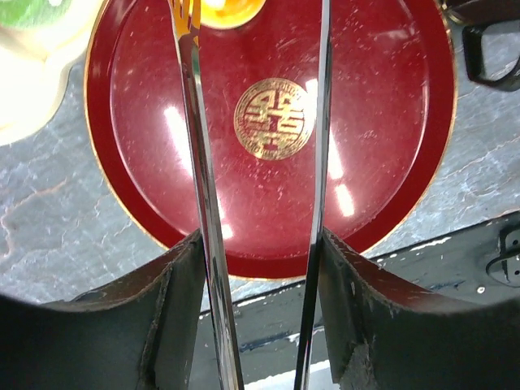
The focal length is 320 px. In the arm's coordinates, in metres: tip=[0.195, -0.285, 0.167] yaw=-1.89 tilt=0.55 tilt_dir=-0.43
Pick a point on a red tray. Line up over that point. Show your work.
Red tray: at (394, 93)
Where the gripper would land: (250, 166)
Gap right in the picture ≈ 0.128 m
Gap up in the picture ≈ 0.065 m
Picture right, in the arm's axes = (cos(yaw), sin(yaw)) = (cos(-1.89), sin(-1.89)) = (-0.314, -0.949)
Picture up, in the arm's axes = (-sin(yaw), cos(yaw)) = (0.949, -0.314)
Move = gap right * picture right + gap up * picture up = 0.128 * (-0.314, -0.949) + 0.065 * (0.949, -0.314) = (0.021, -0.142) m
New position = tip + move = (0.195, -0.285) + (0.021, -0.142) = (0.216, -0.427) m
Distance to move = sqrt(0.021^2 + (-0.142)^2) = 0.144 m
Already lined up (within 0.02 m)? 0.144 >= 0.02, so no
